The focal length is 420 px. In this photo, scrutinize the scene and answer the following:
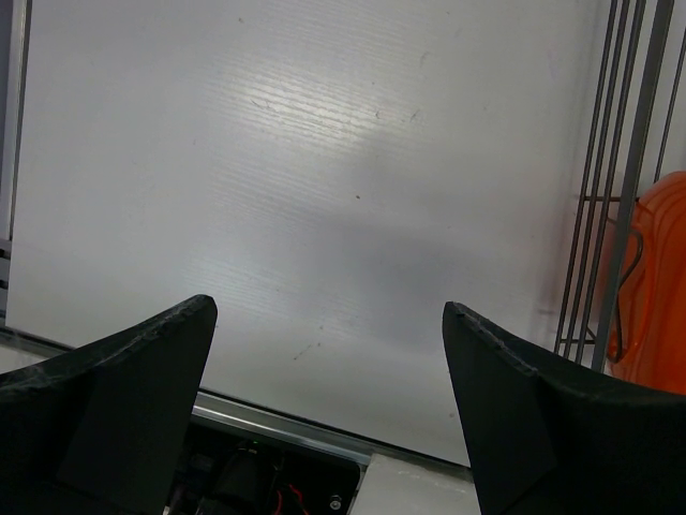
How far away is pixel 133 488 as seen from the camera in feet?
0.315

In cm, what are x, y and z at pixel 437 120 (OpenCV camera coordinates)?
(6.9, -10.2, 30.5)

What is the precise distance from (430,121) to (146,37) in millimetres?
216

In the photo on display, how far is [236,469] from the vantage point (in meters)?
0.345

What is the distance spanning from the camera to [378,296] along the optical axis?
34.2 centimetres

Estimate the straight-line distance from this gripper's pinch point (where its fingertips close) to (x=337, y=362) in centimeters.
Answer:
22.2

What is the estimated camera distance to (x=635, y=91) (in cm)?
28.9

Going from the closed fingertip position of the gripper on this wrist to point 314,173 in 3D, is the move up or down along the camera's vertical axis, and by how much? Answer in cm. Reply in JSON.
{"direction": "up", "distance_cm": 8.4}

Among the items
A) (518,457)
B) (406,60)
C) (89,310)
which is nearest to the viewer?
(518,457)

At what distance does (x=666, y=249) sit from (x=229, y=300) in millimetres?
298

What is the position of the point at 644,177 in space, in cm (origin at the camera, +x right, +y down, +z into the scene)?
(21.9, -6.1, 30.3)

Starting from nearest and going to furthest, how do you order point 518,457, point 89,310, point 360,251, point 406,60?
point 518,457 < point 406,60 < point 360,251 < point 89,310

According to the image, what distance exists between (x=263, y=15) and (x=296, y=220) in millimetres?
147

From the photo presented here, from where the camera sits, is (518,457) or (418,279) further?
(418,279)

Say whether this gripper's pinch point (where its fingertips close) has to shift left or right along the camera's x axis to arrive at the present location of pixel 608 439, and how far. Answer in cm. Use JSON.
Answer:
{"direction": "right", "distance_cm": 4.1}

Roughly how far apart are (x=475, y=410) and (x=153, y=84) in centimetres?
31.8

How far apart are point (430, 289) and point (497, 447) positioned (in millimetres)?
246

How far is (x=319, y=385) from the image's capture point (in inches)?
14.45

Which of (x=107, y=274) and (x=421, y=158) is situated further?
(x=107, y=274)

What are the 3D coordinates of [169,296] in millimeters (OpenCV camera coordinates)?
(-147, 30, 355)

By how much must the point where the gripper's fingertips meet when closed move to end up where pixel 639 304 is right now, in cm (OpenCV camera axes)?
(16.8, 0.7, 7.8)

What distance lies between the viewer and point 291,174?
0.322m

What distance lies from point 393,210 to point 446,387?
0.521ft

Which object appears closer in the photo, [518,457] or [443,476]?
[518,457]

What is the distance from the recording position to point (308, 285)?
344mm

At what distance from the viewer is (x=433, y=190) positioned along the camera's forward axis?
0.317m

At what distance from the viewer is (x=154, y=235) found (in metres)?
0.342
